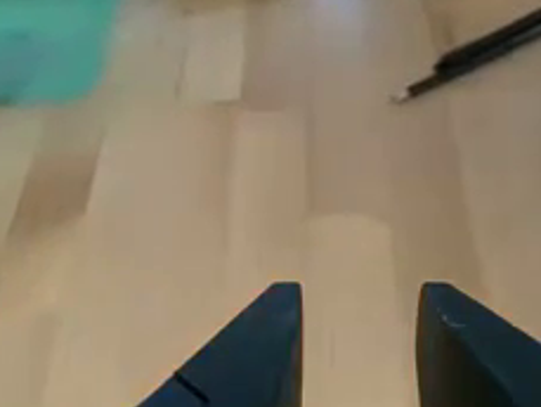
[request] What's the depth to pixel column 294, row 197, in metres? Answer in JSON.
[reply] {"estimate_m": 0.474}
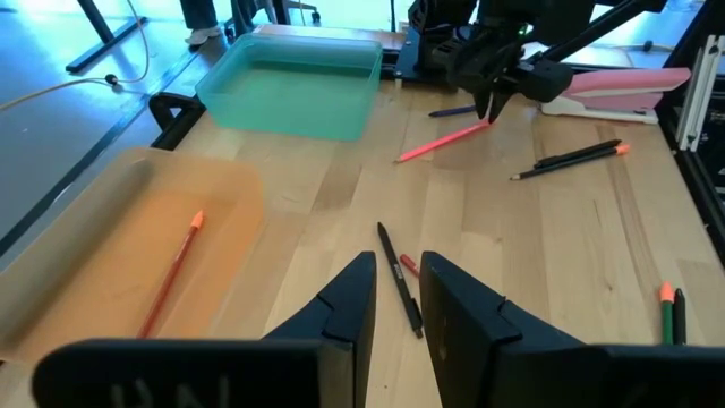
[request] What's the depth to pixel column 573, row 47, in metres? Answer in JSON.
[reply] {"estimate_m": 0.537}
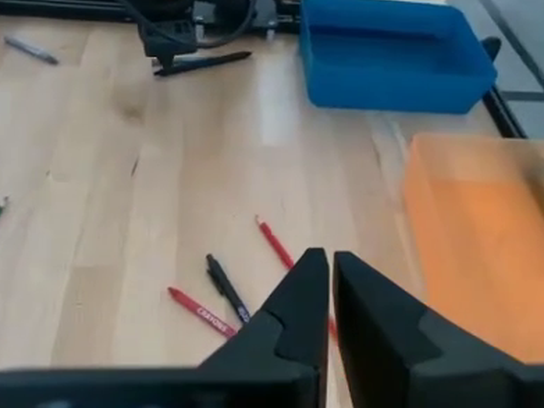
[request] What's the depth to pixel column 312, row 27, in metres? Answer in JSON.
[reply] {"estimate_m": 0.690}
